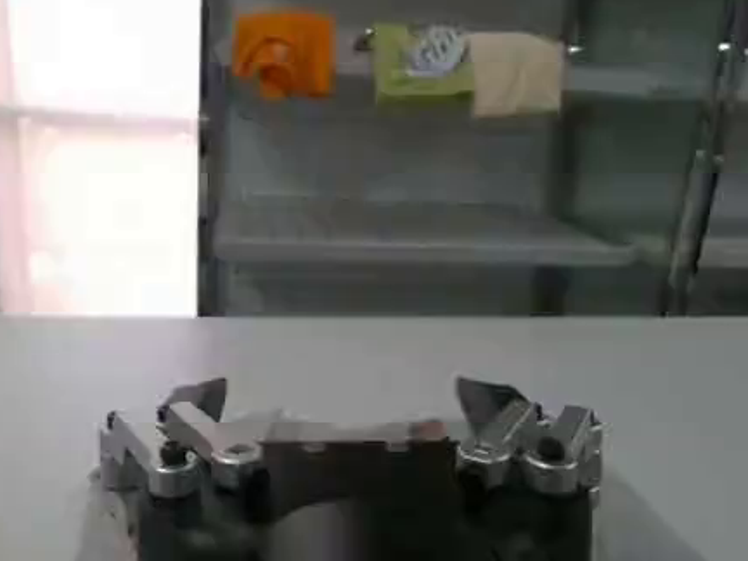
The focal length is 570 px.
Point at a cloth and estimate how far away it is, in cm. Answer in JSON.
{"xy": [283, 56], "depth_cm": 102.5}
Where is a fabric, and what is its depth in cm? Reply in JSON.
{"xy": [399, 85], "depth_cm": 107.3}
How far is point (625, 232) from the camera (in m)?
1.288
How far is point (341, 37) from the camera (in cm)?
111.6
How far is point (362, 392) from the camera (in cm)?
45.8
